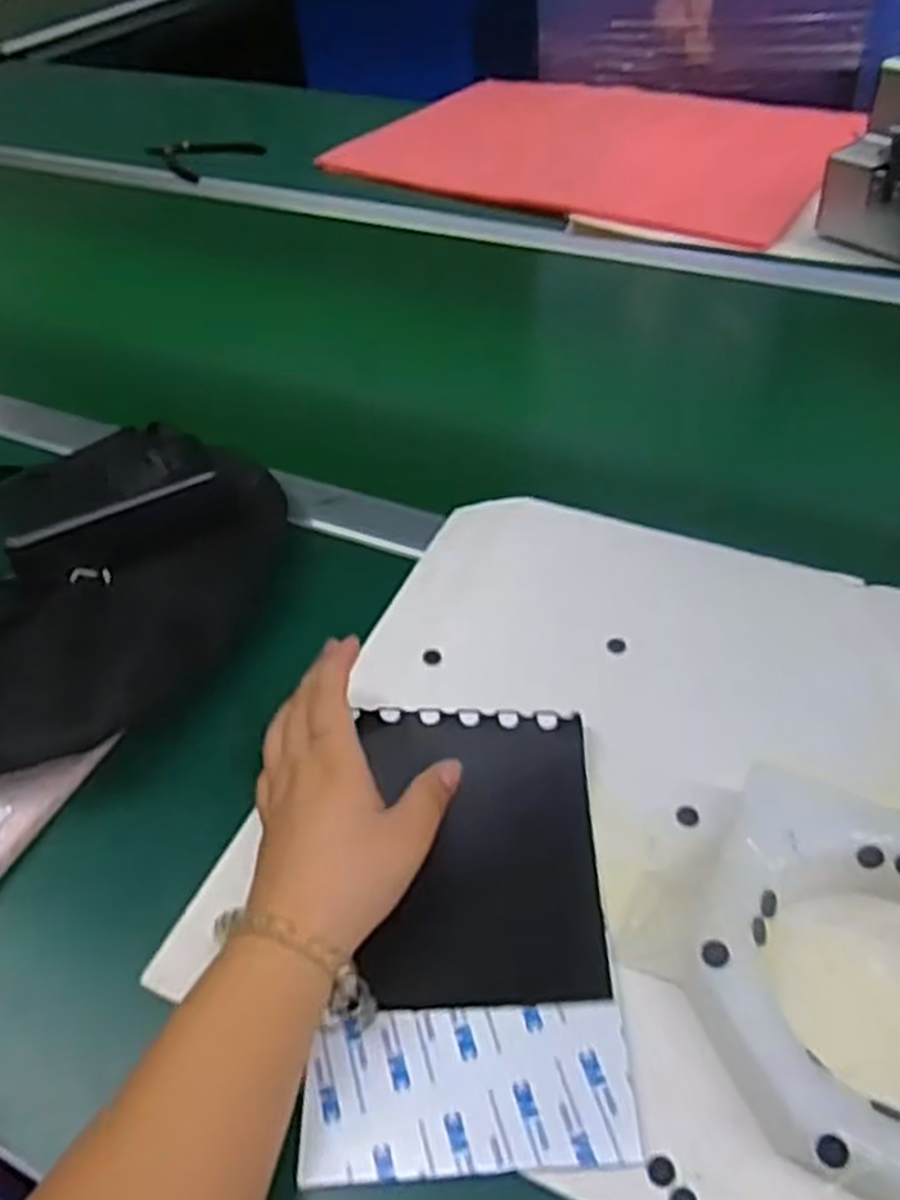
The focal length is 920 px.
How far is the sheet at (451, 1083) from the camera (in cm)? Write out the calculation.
Opposite edges: (302, 1103), (631, 1083)
Actual size ≈ 12.5 cm
Apparent size = sqrt((631 - 302)^2 + (1103 - 1083)^2) = 330 px
Depth = focal length * actual size / apparent size = 920 * 12.5 / 330 = 34.8 cm
